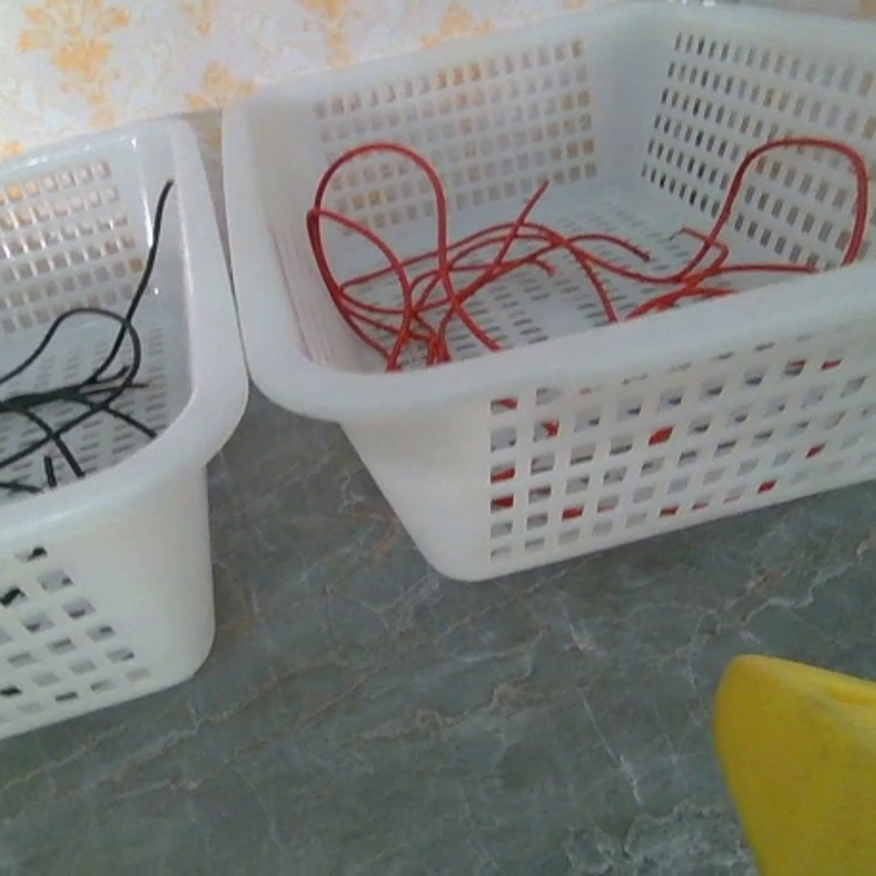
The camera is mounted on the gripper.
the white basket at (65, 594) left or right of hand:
left
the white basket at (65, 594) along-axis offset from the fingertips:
72 mm
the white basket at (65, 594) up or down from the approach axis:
down
